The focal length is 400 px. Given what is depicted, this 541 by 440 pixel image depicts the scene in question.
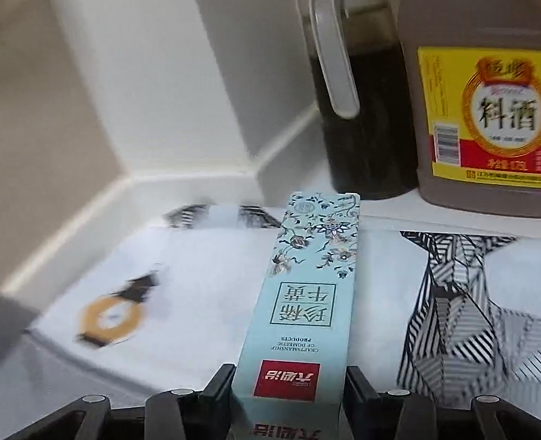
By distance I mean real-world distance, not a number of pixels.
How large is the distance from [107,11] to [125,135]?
0.382ft

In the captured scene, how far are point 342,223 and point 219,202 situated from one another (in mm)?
172

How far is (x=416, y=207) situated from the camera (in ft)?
0.985

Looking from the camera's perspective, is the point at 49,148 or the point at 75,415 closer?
the point at 75,415

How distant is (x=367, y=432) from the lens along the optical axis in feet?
0.294

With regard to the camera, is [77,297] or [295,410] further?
[77,297]

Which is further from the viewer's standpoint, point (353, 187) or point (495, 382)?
point (353, 187)

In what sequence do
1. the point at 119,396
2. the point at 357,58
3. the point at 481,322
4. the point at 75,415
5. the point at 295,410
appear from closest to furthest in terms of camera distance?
the point at 75,415
the point at 295,410
the point at 481,322
the point at 119,396
the point at 357,58

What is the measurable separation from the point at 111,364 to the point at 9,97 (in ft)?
0.746

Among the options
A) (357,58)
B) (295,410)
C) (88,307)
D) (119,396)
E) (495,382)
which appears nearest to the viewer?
(295,410)

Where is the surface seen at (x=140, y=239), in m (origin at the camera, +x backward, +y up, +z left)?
(-0.358, -0.015, 0.119)

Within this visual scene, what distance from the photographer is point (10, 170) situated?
0.279 m

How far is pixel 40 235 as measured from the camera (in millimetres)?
305

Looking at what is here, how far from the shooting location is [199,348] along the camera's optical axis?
0.750 ft

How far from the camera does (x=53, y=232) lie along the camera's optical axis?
316mm

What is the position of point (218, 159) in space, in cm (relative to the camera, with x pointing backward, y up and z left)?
(-32.0, 4.9, 4.1)

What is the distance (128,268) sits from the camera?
0.330 meters

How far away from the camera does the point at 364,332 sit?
196 millimetres

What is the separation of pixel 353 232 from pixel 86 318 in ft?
0.736

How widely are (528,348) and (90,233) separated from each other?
13.30 inches

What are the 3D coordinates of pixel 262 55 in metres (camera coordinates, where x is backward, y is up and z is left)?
(-0.310, 0.134, 0.008)

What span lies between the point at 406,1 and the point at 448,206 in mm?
151

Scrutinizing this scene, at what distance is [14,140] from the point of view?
28.0cm
